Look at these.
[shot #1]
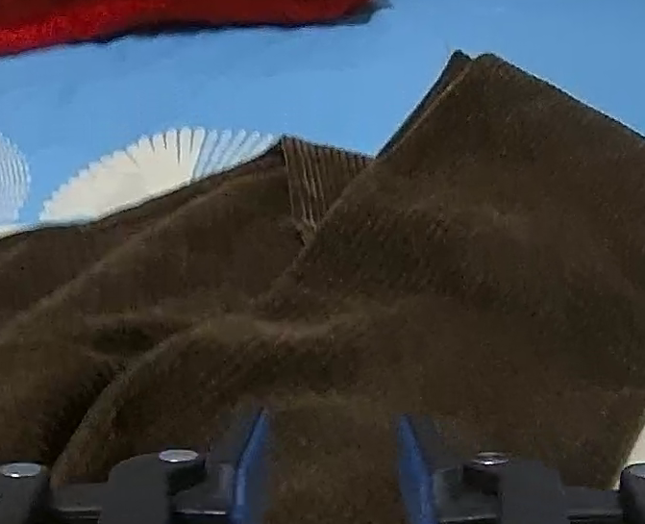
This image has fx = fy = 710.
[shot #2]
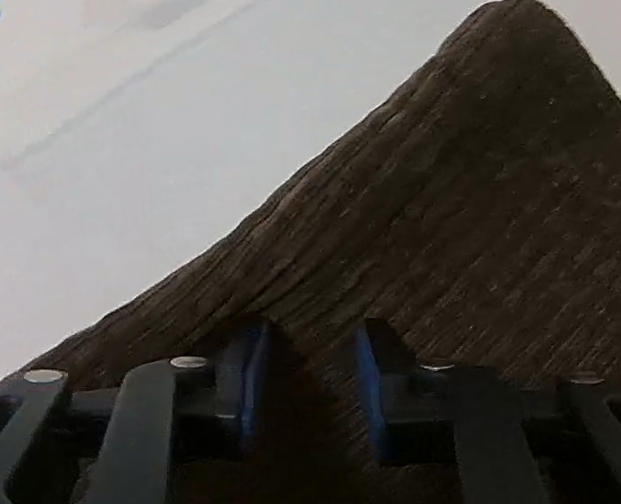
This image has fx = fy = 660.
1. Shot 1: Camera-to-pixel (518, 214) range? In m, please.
0.479
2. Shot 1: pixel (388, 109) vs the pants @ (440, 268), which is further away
pixel (388, 109)
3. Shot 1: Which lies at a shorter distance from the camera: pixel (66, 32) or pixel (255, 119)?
pixel (255, 119)
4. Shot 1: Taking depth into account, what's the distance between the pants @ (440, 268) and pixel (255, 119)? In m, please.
0.320
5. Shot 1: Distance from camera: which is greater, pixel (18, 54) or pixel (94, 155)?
pixel (18, 54)
